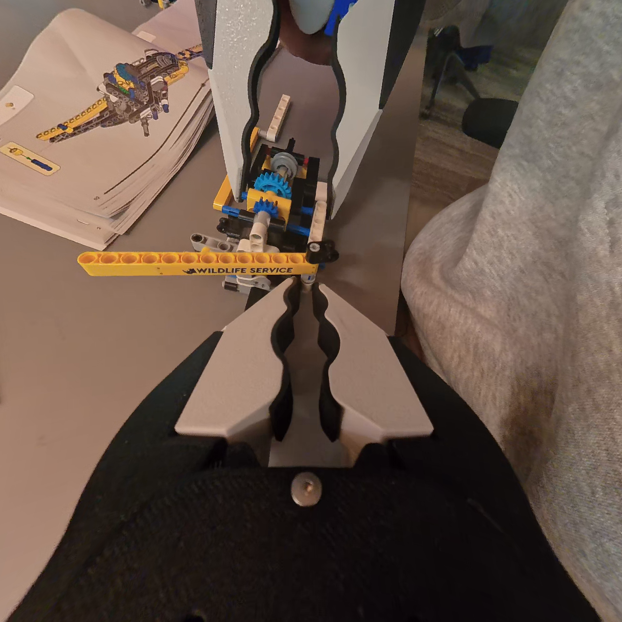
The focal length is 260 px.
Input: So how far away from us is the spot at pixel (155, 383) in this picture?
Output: 145 mm.
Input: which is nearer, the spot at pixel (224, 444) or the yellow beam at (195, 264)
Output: The spot at pixel (224, 444).
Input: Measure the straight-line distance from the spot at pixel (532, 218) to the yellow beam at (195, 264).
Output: 193 mm.
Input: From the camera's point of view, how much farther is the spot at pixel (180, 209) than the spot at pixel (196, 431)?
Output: 131 mm.
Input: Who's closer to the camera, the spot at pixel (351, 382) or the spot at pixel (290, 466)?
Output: The spot at pixel (351, 382).
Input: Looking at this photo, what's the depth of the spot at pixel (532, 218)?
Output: 158 mm.
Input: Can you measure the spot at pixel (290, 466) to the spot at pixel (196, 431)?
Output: 97 mm.
